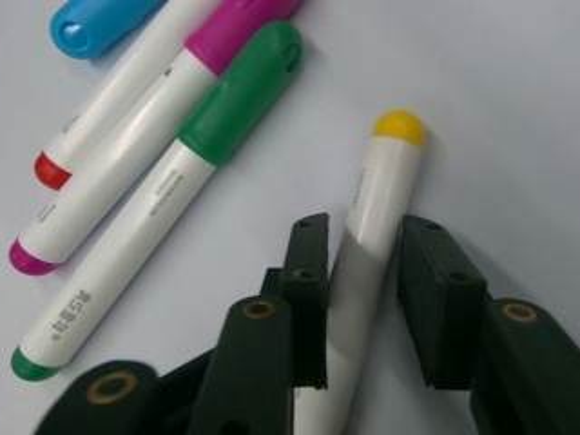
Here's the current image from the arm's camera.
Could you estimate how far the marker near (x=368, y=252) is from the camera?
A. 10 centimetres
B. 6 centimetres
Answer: A.
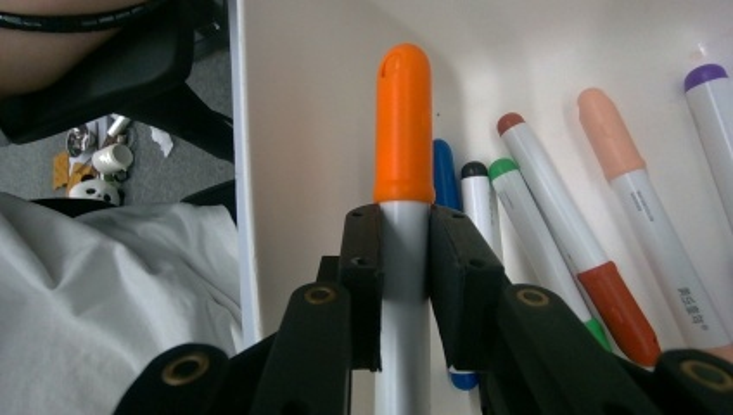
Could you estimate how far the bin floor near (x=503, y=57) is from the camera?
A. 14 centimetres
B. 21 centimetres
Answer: B.
